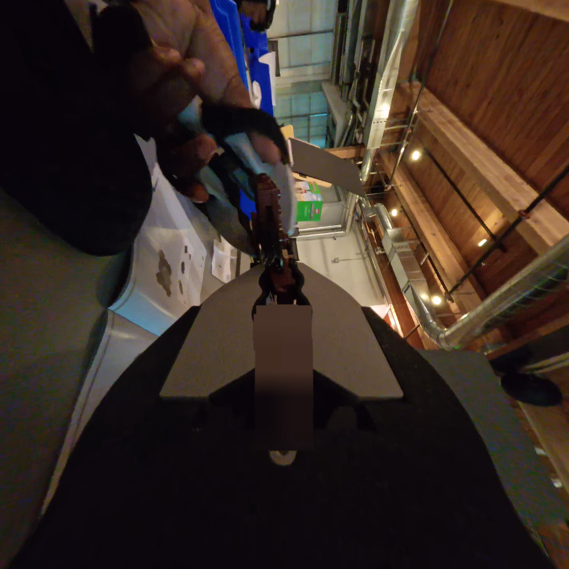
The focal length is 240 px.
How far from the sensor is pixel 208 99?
0.164 m

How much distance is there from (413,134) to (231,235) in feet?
18.055

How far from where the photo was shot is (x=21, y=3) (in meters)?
0.131

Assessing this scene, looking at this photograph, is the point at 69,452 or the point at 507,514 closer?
the point at 507,514

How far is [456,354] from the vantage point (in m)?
0.529

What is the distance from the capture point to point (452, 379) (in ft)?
1.616

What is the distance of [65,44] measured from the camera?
0.156 meters

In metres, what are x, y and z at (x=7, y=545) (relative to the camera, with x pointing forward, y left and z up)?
(0.118, 0.137, -0.129)

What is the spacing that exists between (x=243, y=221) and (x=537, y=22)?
410.9 cm

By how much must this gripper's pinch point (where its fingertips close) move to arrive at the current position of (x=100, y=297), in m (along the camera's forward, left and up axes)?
(0.045, 0.144, -0.021)

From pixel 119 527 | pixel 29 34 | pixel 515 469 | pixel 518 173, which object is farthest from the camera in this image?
pixel 518 173

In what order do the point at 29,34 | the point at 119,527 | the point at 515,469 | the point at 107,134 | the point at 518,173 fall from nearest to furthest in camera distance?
the point at 119,527, the point at 29,34, the point at 107,134, the point at 515,469, the point at 518,173

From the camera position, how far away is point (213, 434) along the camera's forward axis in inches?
2.02

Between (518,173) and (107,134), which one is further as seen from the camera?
(518,173)

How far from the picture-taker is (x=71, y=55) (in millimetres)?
161

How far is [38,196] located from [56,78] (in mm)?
78

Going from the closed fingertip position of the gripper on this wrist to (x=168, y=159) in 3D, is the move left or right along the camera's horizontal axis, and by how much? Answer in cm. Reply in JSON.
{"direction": "left", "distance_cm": 8.3}

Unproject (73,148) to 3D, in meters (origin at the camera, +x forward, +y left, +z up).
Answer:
(0.161, 0.142, 0.092)

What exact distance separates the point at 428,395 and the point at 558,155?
11.783 feet

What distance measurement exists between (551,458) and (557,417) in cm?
38.1

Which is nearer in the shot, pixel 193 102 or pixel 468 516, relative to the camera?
pixel 468 516

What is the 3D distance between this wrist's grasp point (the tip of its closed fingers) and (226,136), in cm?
10.2

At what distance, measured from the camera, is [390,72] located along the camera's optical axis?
3803mm

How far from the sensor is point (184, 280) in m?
0.342

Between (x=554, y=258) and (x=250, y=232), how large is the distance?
2375 mm

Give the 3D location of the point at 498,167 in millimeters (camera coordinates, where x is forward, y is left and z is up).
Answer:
(2687, -2413, 1319)

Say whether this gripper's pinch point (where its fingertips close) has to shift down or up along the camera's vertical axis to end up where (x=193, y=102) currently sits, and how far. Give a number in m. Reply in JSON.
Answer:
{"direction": "up", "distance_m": 0.112}
